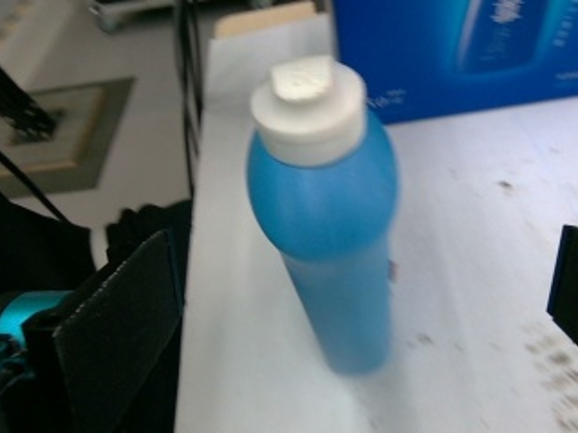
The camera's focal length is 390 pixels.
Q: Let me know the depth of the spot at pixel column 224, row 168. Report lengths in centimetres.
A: The spot at pixel column 224, row 168 has a depth from the camera of 36.6 centimeters.
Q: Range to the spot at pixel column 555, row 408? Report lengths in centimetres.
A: From the lens, the spot at pixel column 555, row 408 is about 20.8 centimeters away.
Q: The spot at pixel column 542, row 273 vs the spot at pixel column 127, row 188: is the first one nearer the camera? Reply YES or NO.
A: YES
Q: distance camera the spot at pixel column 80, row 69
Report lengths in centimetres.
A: The distance between the camera and the spot at pixel column 80, row 69 comes out to 173.1 centimeters.
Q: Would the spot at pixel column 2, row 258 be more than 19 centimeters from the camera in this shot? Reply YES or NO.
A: YES
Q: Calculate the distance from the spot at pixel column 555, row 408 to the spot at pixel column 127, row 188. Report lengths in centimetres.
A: In the real scene, the spot at pixel column 555, row 408 and the spot at pixel column 127, row 188 are separated by 125.5 centimeters, point to point.
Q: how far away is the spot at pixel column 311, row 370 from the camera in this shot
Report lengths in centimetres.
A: The range from the camera to the spot at pixel column 311, row 370 is 24.9 centimeters.
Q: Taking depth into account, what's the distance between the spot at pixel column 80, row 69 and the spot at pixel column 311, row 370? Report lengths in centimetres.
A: The spot at pixel column 80, row 69 and the spot at pixel column 311, row 370 sit about 187.6 centimeters from each other.
